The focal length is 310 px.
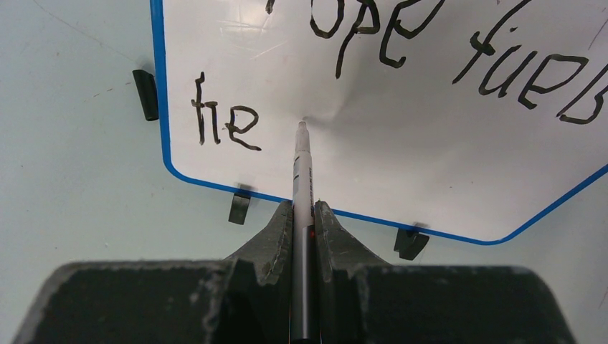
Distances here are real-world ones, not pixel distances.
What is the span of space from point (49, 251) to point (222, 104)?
193mm

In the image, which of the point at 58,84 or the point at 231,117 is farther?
the point at 58,84

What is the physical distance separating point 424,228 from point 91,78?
0.311 m

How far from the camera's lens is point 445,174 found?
0.222 m

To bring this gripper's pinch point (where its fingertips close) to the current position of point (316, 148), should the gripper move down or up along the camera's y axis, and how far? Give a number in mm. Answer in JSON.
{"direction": "up", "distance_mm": 34}

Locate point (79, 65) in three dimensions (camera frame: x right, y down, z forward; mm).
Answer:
(-190, -90, 255)

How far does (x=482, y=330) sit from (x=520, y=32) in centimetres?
17.2

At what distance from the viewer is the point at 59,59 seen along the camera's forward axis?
0.253 meters

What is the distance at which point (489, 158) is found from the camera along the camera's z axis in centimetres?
20.9

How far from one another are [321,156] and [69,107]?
213 millimetres

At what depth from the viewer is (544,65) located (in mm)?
161

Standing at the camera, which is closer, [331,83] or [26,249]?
[331,83]

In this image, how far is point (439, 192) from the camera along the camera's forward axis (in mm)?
236

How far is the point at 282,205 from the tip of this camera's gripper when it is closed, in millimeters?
17

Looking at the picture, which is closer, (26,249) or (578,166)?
(578,166)

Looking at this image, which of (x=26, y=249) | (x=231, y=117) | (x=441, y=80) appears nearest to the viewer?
(x=441, y=80)

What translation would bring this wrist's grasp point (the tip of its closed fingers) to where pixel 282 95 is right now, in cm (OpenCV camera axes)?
(-1.3, -6.3, 3.5)

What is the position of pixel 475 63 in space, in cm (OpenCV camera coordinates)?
(9.0, -5.8, 16.3)

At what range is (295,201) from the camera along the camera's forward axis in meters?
0.140

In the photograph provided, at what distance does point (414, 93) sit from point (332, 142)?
60 millimetres

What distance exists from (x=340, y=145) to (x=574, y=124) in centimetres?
14.2

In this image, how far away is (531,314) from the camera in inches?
1.22

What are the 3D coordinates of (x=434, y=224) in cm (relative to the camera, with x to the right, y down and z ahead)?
(11.0, 4.4, 26.3)

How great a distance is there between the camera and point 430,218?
257 millimetres

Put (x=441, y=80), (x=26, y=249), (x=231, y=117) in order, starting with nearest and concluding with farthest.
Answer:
(x=441, y=80) < (x=231, y=117) < (x=26, y=249)

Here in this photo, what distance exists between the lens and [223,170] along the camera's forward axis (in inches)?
9.17

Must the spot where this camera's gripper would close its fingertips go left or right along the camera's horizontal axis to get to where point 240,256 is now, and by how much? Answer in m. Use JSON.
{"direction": "left", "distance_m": 0.017}
